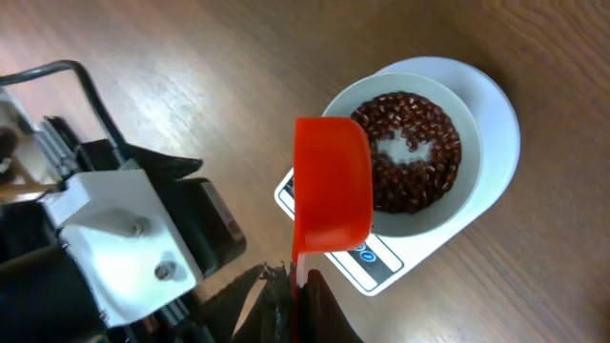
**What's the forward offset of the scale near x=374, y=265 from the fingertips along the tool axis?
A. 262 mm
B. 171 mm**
B

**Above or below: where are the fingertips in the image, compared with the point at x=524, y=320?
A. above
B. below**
A

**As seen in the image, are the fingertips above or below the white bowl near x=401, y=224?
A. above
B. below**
B

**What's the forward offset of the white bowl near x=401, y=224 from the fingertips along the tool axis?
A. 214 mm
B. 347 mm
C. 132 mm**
C

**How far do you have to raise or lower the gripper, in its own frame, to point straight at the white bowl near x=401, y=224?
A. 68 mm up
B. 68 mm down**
B

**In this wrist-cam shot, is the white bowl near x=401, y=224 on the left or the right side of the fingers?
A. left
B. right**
B

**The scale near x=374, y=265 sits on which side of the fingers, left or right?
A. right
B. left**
A

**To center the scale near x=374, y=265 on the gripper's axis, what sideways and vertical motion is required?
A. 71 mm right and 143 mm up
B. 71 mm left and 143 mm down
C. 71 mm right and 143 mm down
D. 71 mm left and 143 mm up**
C

